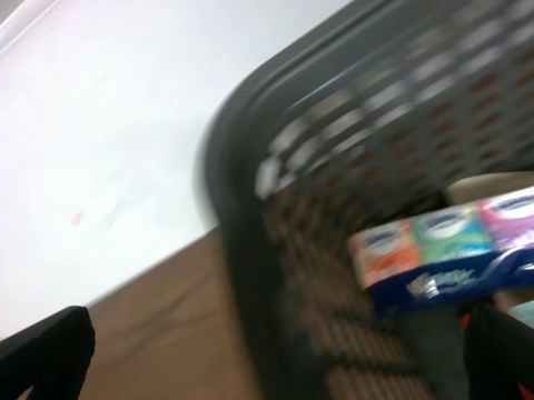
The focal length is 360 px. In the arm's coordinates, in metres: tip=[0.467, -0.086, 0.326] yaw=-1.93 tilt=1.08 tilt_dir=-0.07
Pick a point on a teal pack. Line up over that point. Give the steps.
Teal pack: at (450, 231)
Going straight down, the gripper lands at: (399, 387)
Gap right in the image ~ 0.058 m
Gap up in the image ~ 0.109 m
Image right, in the arm's axes = (cos(yaw), sin(yaw)) = (cos(-1.93), sin(-1.93)) = (-0.352, -0.936)
Image up, in the arm's axes = (-sin(yaw), cos(yaw)) = (0.936, -0.352)
Move = gap right * image right + gap up * image up = 0.058 * (-0.352, -0.936) + 0.109 * (0.936, -0.352) = (0.082, -0.093) m
New position = tip + move = (0.467, -0.086) + (0.082, -0.093) = (0.549, -0.179) m
Length of the move = sqrt(0.082**2 + (-0.093)**2) = 0.124 m
Already lined up (within 0.02 m)? 0.124 >= 0.02, so no
